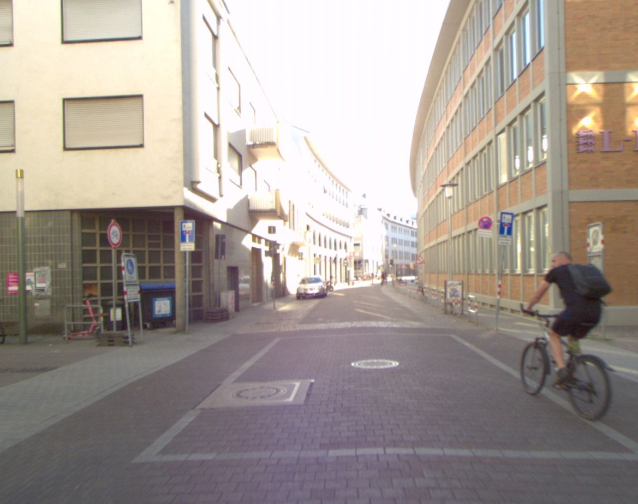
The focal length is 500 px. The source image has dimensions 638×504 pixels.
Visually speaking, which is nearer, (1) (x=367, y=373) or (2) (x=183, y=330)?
(1) (x=367, y=373)

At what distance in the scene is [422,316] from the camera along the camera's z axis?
61.2 ft

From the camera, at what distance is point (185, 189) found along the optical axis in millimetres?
14371

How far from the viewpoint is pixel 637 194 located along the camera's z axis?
13381mm

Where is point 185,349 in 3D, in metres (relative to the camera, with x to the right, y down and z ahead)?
(-3.20, 2.36, 11.90)

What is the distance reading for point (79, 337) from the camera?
13015 mm

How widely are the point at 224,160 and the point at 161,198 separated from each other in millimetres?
3906

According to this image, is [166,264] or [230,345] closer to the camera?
[230,345]

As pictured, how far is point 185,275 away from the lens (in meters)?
16.8

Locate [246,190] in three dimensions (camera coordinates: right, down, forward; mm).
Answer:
(-3235, -2706, 22542)

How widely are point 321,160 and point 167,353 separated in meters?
52.5

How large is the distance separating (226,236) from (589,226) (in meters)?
12.3

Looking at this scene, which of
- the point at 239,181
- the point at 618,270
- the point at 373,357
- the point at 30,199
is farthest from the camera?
the point at 239,181

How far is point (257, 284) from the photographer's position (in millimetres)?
26688

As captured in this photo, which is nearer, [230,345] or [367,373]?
[367,373]

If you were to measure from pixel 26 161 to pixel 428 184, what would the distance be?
30.8m

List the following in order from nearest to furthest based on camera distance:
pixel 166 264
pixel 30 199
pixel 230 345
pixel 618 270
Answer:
pixel 230 345, pixel 618 270, pixel 30 199, pixel 166 264

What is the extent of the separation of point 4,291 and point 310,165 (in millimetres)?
41712

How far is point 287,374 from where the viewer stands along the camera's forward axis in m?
8.23

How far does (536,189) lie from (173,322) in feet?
38.5

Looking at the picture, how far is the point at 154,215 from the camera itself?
16.2m

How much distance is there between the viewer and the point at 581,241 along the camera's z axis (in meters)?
13.5

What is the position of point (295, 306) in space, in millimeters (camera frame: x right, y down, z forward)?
(-1160, 2760, 24683)
